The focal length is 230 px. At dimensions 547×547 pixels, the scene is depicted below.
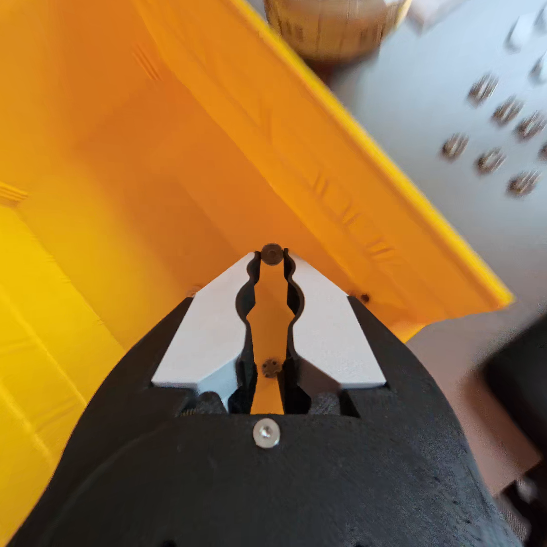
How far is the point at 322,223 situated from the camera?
0.159 metres

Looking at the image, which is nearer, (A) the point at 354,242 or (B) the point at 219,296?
(B) the point at 219,296

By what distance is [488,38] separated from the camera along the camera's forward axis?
188 millimetres

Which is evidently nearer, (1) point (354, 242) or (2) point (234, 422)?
(2) point (234, 422)

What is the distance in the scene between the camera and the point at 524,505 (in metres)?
0.200

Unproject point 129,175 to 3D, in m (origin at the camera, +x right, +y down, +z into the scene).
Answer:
(-0.123, -0.083, 0.196)

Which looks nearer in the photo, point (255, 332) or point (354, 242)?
point (354, 242)

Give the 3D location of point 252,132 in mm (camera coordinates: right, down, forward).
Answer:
(-14, -94, 152)

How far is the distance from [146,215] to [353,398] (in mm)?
204

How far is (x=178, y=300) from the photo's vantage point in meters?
0.192

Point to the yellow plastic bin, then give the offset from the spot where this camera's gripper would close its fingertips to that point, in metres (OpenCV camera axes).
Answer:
(148, 148), offset (-0.106, -0.092, 0.043)

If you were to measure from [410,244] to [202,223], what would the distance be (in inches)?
6.05

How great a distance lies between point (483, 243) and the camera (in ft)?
0.608

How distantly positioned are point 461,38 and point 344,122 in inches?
8.32

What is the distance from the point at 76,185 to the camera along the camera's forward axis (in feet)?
0.648

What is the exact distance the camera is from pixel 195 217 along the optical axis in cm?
19.3

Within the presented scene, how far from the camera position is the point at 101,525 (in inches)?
1.53

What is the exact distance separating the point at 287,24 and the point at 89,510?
23.4cm
